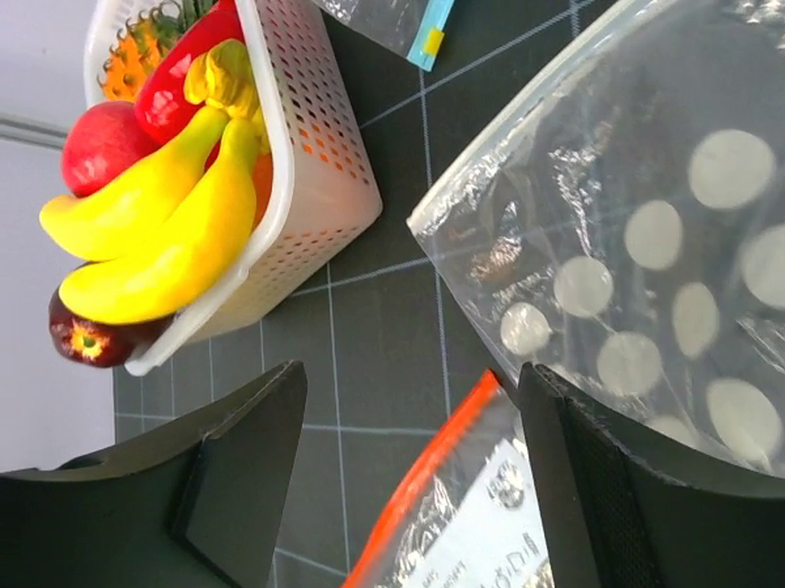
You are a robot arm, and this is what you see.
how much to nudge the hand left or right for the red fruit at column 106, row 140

Left 19.0 centimeters.

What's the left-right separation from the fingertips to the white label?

Right 4.0 centimeters.

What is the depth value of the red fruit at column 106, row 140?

~31.0 centimeters.

